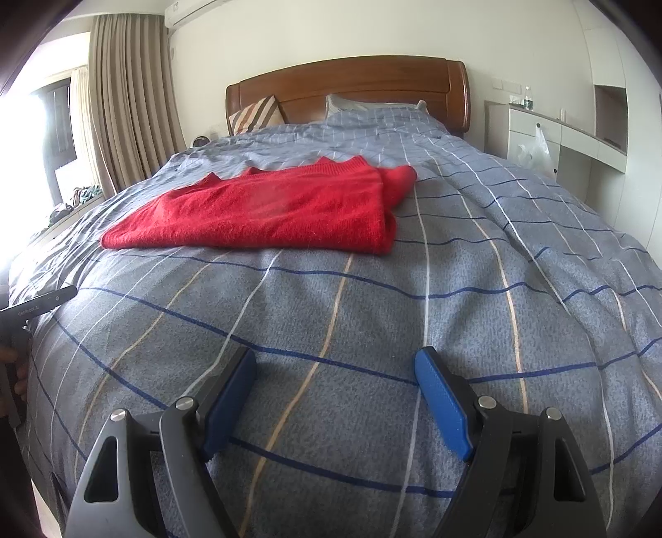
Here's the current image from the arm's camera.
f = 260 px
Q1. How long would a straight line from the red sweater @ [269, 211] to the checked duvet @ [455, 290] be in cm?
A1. Approx. 14.4 centimetres

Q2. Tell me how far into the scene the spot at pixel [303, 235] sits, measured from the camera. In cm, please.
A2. Approx. 16.1 centimetres

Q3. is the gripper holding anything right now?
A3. No, the jaws are open with nothing between them.

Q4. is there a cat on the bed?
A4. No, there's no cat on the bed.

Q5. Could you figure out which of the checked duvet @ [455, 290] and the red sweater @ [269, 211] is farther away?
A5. The red sweater

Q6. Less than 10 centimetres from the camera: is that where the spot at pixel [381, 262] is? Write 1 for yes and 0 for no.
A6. 0

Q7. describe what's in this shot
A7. A bedroom seen from a gripper camera, with open blue-padded jaws in front of a bed that has a folded garment lying on its covers.

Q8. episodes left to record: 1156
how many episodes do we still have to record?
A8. There are 1156 episodes left to record.

